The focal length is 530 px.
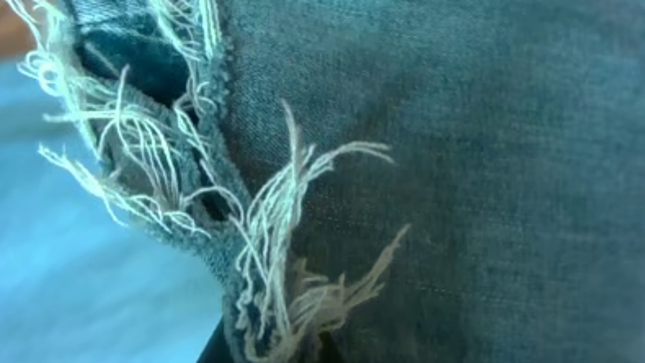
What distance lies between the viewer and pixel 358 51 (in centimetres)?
20.3

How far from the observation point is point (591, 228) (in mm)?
219

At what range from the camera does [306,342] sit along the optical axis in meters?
0.077

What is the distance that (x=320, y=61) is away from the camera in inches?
7.84

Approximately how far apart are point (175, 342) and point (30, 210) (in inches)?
4.26

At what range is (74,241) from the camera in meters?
0.281

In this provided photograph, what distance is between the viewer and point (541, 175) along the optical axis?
214 mm

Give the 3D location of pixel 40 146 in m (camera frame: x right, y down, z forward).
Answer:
(-0.151, -0.018, 0.270)

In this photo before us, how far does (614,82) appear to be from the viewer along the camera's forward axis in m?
0.206

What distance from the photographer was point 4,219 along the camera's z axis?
0.930 ft

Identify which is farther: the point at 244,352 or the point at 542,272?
the point at 542,272

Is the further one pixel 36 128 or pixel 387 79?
pixel 36 128

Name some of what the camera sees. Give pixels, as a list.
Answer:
- frayed hem (160,156)

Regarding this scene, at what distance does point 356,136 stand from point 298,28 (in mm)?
47

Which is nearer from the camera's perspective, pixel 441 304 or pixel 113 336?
pixel 441 304

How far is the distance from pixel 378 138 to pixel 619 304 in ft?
0.388

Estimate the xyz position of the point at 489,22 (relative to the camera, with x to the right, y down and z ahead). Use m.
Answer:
(0.063, -0.061, 0.204)

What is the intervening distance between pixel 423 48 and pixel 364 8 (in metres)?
0.027
